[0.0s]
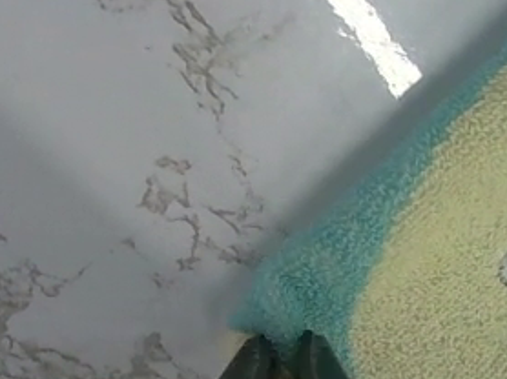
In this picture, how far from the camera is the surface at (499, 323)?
6 inches

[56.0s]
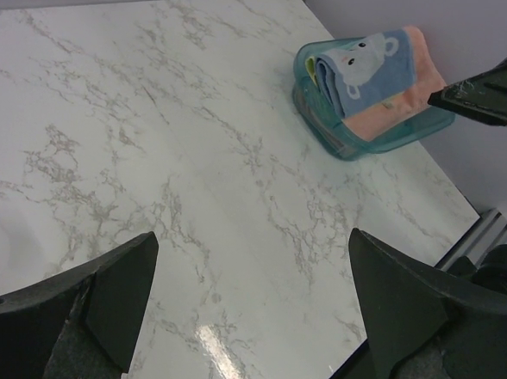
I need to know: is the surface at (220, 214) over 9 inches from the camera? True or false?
true

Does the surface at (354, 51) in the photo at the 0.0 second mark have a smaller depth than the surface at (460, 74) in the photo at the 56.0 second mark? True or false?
true

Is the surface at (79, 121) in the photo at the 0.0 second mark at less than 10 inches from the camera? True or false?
true

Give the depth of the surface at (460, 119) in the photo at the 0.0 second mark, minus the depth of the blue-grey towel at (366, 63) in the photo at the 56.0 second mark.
-21 inches

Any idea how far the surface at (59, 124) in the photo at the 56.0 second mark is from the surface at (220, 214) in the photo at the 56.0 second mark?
10 inches

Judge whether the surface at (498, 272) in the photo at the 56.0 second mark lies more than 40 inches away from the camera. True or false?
false

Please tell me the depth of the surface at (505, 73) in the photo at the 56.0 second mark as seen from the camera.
12 inches

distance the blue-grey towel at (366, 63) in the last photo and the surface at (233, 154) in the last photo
13 inches

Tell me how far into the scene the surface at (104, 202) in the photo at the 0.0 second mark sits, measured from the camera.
5 inches

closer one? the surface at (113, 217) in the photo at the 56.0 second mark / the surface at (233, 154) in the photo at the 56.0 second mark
the surface at (113, 217) in the photo at the 56.0 second mark

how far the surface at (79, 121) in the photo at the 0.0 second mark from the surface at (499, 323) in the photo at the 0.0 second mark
4 inches

